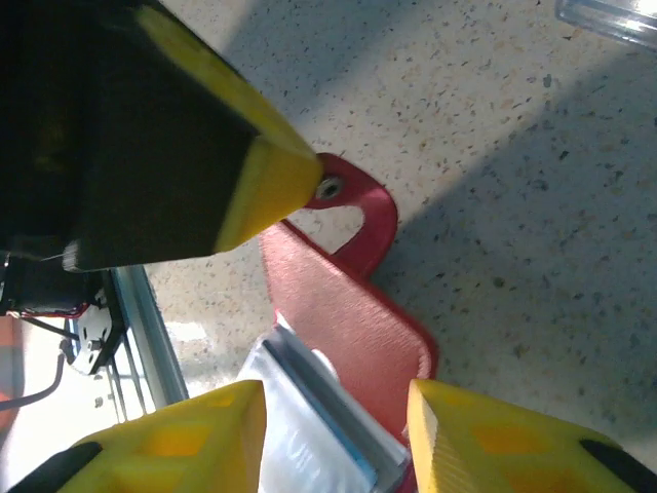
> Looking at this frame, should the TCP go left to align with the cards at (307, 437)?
yes
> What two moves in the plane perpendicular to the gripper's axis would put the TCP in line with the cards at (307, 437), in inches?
left by 0.5 inches, then down by 3.1 inches
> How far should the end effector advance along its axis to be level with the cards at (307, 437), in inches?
2.1 inches
